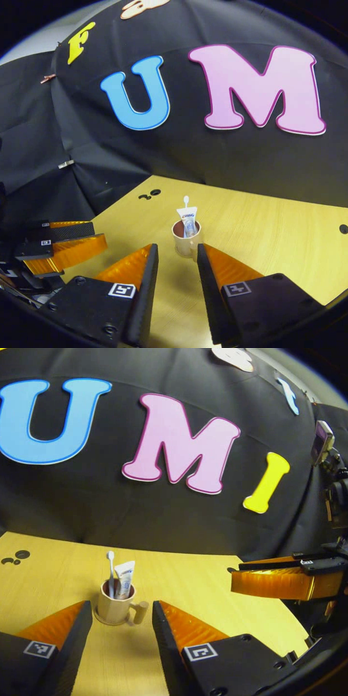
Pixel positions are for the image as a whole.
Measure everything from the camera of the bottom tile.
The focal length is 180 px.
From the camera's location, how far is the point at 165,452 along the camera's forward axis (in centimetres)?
48.7

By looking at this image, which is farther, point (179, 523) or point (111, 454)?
point (179, 523)

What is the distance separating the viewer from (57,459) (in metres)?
0.376

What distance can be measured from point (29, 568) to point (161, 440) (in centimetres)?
58.5

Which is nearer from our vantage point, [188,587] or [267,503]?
[188,587]

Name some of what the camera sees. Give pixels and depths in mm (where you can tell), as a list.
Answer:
- thin round coaster (99, 621): 330 mm
- wooden desktop (37, 593): 320 mm
- white toothbrush (110, 558)

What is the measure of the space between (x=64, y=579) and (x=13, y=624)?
0.734 feet

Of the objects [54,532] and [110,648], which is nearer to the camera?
[110,648]

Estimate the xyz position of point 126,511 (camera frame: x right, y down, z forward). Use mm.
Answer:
(-154, -42, 567)

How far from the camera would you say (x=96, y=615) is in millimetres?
340

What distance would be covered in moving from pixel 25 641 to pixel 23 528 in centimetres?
64.4

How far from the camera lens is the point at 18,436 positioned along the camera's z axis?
0.946ft

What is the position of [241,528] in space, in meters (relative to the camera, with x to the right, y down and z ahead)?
(0.322, 0.030, 0.794)

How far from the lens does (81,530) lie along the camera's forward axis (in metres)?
0.575

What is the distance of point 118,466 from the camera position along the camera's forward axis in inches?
18.45

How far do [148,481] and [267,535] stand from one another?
74.9cm

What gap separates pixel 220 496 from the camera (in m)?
0.646

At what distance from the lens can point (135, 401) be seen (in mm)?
379
